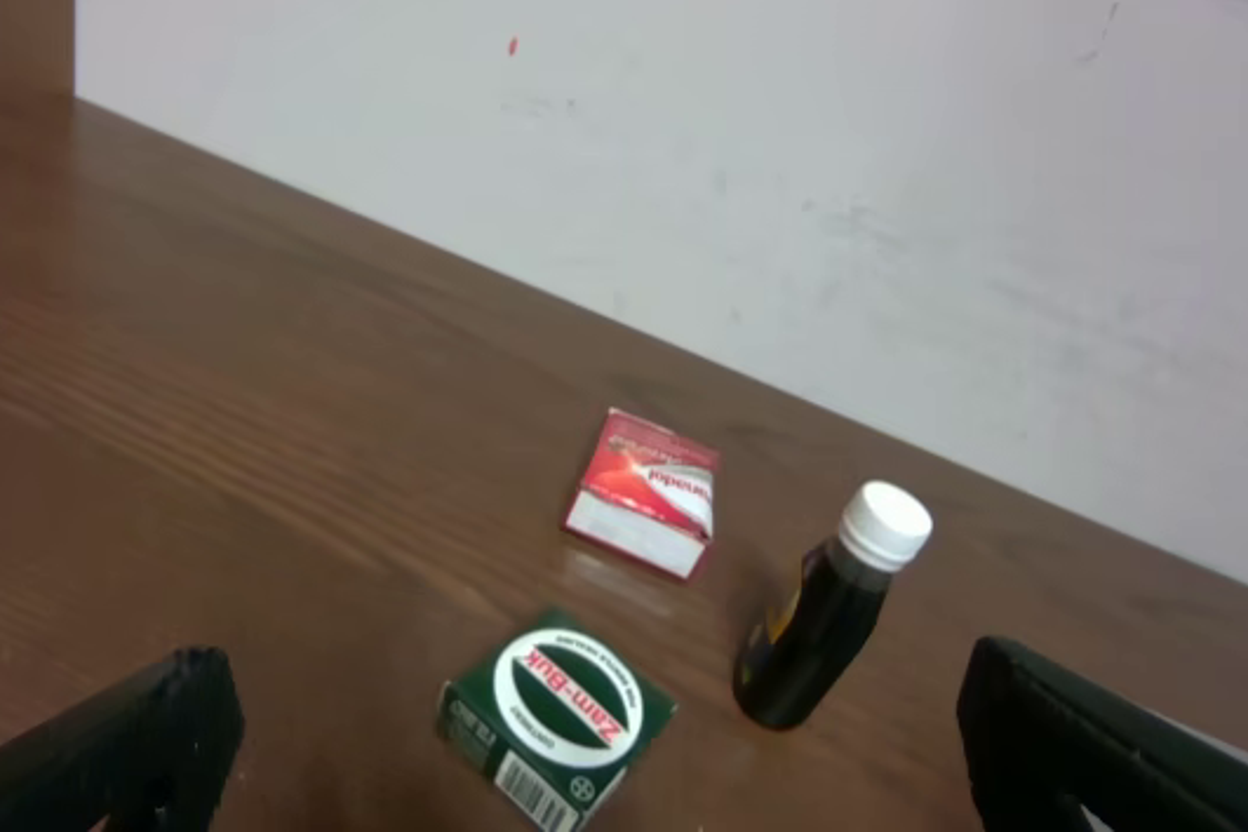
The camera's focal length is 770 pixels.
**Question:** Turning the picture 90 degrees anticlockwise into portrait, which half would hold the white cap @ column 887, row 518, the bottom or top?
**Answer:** top

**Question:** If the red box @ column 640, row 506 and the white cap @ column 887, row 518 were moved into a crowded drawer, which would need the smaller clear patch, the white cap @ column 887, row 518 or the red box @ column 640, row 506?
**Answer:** the white cap

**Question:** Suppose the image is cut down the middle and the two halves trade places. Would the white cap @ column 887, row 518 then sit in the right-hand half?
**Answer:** no

